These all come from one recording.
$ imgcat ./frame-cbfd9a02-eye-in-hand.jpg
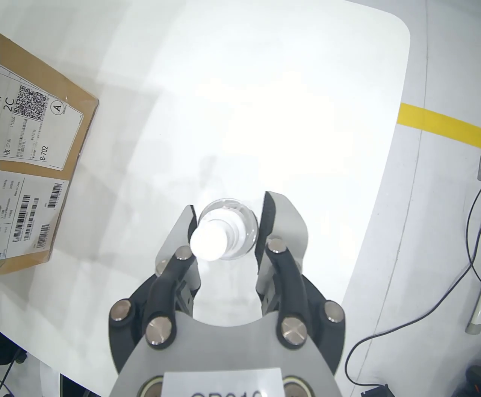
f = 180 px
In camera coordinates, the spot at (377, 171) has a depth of 185 mm.
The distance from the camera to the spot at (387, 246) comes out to 710 mm.
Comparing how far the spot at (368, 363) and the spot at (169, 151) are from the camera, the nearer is the spot at (169, 151).
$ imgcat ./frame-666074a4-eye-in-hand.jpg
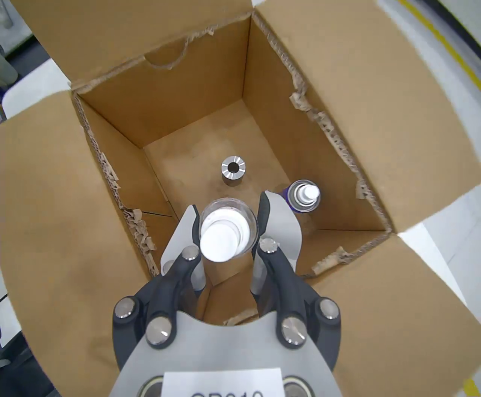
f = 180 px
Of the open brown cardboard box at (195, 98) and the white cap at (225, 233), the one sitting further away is the open brown cardboard box.
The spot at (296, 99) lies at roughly 201 mm from the camera.
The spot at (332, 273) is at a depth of 169 mm.
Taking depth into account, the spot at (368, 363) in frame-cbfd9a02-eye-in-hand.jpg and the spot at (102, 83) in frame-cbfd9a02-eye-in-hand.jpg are 1209 mm apart.
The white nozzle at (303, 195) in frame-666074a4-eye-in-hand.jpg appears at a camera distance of 224 mm.
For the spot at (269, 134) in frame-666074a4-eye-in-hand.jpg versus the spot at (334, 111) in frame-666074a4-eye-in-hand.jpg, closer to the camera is the spot at (334, 111) in frame-666074a4-eye-in-hand.jpg.
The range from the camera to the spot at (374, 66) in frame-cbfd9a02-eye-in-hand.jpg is 186 mm.
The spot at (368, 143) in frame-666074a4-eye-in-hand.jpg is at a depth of 180 mm.
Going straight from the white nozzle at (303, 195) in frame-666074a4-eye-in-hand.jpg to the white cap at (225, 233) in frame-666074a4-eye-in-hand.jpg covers 160 mm.
